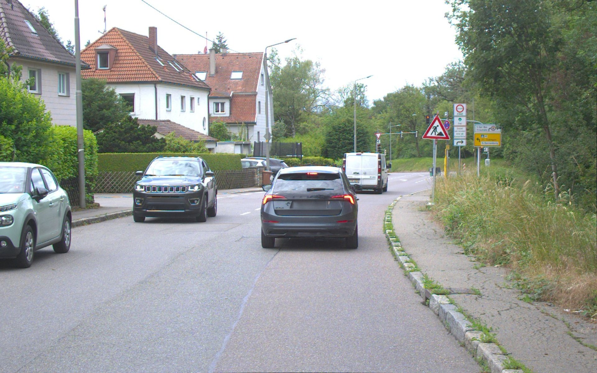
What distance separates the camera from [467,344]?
932 centimetres

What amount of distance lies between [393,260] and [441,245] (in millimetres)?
1911

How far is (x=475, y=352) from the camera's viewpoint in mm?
9006

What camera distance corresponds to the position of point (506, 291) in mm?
12168

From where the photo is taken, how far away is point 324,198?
58.3ft

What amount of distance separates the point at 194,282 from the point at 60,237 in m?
3.39

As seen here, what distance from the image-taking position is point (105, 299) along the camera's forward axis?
469 inches

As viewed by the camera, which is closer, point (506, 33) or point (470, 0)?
point (506, 33)

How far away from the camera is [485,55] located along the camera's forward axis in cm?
3717

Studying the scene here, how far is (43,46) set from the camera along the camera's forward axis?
54069mm

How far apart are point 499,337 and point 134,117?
6079 cm

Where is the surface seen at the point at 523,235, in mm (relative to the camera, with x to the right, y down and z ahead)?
(3010, 696, 14137)

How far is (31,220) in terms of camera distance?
577 inches

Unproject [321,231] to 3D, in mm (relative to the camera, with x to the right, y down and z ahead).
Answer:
(410, 809, 17702)

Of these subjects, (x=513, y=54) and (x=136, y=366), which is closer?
(x=136, y=366)

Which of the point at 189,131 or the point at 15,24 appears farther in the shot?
the point at 189,131

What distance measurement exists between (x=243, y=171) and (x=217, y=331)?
45581 millimetres

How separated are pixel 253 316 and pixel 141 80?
64172mm

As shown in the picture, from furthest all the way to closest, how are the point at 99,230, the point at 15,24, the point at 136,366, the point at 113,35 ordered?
the point at 113,35, the point at 15,24, the point at 99,230, the point at 136,366

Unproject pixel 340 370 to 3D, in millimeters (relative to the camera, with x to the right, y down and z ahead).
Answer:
(333, 1425, 8143)

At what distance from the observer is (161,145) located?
5728 centimetres

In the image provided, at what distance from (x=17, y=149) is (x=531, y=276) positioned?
14615mm

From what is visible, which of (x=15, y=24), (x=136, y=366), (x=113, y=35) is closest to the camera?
(x=136, y=366)
